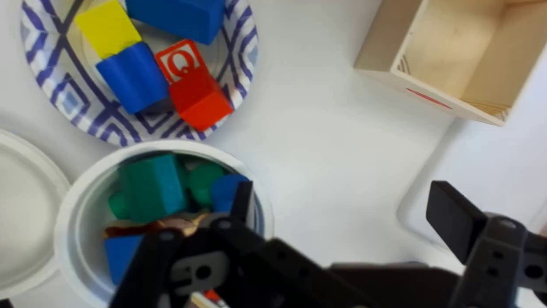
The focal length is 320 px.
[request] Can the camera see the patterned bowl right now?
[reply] yes
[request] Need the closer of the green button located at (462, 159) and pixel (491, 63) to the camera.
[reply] green button not visible
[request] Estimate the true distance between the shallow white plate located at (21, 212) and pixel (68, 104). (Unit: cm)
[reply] 11.2 centimeters
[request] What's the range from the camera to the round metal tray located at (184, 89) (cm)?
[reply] not in frame
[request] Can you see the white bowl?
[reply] yes
